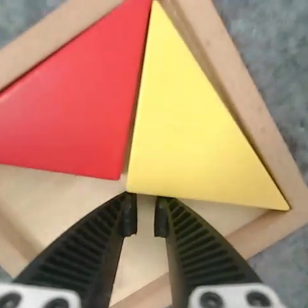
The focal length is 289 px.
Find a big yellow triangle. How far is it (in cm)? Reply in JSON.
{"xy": [191, 148], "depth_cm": 11.0}
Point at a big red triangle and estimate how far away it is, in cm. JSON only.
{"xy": [63, 116], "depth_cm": 10.2}
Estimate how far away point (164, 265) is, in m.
0.132
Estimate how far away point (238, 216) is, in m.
0.129
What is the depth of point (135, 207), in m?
0.114
